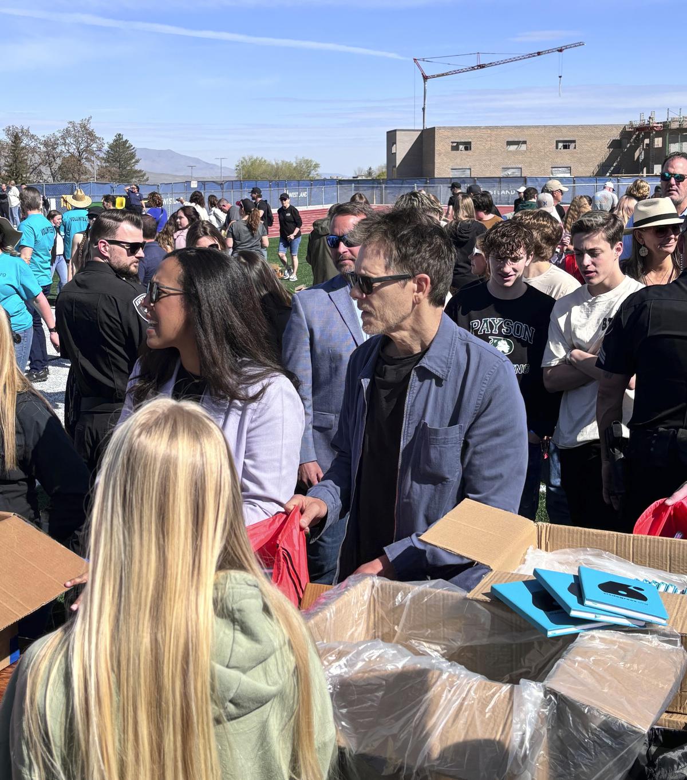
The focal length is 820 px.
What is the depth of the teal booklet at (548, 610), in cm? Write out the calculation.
Edges: (491, 587), (610, 626)
Real size ≈ 30.4 cm
Apparent size = √((610 - 491)² + (626 - 587)²) = 125 px
Distance from the camera = focal length × real size / apparent size = 820 × 30.4 / 125 = 199.4 cm
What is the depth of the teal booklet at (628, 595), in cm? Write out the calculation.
Edges: (579, 584), (665, 606)
Real size ≈ 20.9 cm
Apparent size = √((665 - 579)² + (606 - 584)²) = 89 px
Distance from the camera = focal length × real size / apparent size = 820 × 20.9 / 89 = 192.6 cm
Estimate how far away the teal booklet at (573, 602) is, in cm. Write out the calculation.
Edges: (535, 569), (643, 626)
Real size ≈ 29.0 cm
Apparent size = √((643 - 535)² + (626 - 569)²) = 122 px
Distance from the camera = focal length × real size / apparent size = 820 × 29.0 / 122 = 194.9 cm
